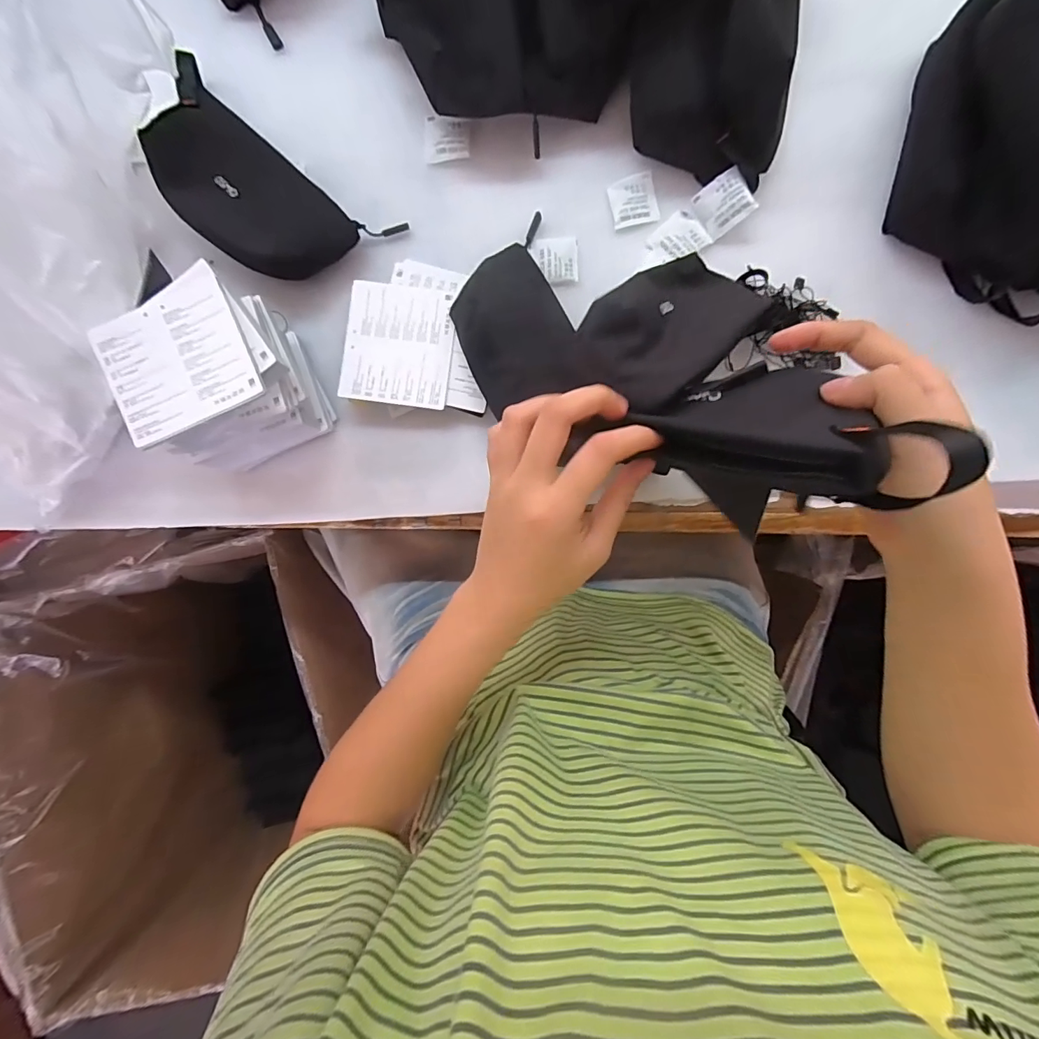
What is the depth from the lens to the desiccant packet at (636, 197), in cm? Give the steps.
Edge pixels: (627, 175), (638, 226)
Real size across the view ≈ 4.3 cm
Size in the image = √((638 − 627)² + (226 − 175)²) = 52 px
Focal length ≈ 470 px
Distance from the camera = focal length × real size ÷ size in the image = 470 × 4.3 ÷ 52 = 38.9 cm
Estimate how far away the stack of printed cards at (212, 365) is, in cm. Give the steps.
Edge pixels: (167, 279), (260, 464)
Real size across the view ≈ 16.4 cm
Size in the image = √((260 − 167)² + (464 − 279)²) = 207 px
Distance from the camera = focal length × real size ÷ size in the image = 470 × 16.4 ÷ 207 = 37.2 cm
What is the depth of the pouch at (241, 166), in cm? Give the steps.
Edge pixels: (175, 50), (404, 232)
Real size across the view ≈ 24.9 cm
Size in the image = √((404 − 175)² + (232 − 50)²) = 293 px
Distance from the camera = focal length × real size ÷ size in the image = 470 × 24.9 ÷ 293 = 39.9 cm
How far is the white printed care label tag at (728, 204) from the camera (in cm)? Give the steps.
Edge pixels: (697, 220), (748, 186)
Real size across the view ≈ 5.0 cm
Size in the image = √((748 − 697)² + (220 − 186)²) = 61 px
Distance from the camera = focal length × real size ÷ size in the image = 470 × 5.0 ÷ 61 = 38.5 cm
